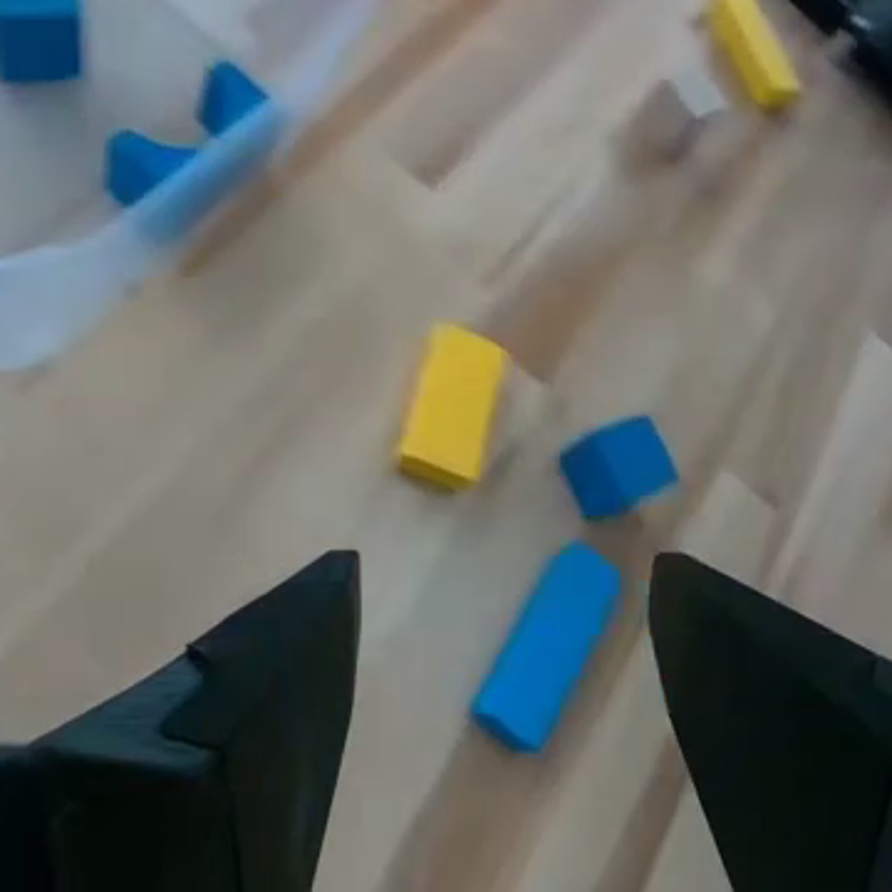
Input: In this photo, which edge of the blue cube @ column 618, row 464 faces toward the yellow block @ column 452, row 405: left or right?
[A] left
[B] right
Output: [A]
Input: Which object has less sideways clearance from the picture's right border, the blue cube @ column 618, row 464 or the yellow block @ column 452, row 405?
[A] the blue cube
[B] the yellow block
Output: [A]
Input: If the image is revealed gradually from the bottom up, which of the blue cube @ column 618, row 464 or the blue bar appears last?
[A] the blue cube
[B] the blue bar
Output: [A]
